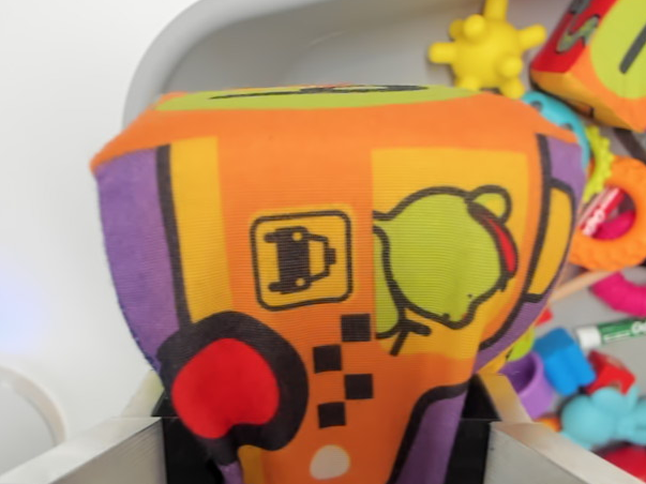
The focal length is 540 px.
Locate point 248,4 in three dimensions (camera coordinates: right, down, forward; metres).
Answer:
(-0.044, -0.138, 0.319)

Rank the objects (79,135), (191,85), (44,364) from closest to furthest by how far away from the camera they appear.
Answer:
(191,85) < (79,135) < (44,364)

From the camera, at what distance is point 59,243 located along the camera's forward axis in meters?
0.47

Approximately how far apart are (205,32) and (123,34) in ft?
0.46

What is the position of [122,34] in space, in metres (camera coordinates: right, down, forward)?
(-0.155, -0.160, 0.426)

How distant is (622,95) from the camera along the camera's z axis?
14.10 inches

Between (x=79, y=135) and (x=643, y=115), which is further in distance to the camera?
(x=79, y=135)

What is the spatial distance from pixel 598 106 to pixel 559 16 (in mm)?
94

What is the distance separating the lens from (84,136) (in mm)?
448

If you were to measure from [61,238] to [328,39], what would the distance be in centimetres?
28.0

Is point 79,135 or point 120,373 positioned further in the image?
point 120,373

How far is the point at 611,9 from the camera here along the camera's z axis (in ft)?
1.15

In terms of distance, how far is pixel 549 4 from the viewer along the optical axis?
41.6cm

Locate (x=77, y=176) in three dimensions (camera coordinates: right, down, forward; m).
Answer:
(-0.204, -0.055, 0.457)

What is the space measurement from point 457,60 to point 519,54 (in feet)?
0.14

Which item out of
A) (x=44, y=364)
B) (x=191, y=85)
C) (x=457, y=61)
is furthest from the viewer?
(x=44, y=364)

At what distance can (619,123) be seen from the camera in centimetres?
37.8

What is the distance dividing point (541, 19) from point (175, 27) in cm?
27.8

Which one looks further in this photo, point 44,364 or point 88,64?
point 44,364

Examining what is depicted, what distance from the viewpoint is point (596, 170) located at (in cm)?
41.4

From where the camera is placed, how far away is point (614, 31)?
0.35m

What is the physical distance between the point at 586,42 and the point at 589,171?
0.344 feet

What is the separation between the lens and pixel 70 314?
1.615 ft
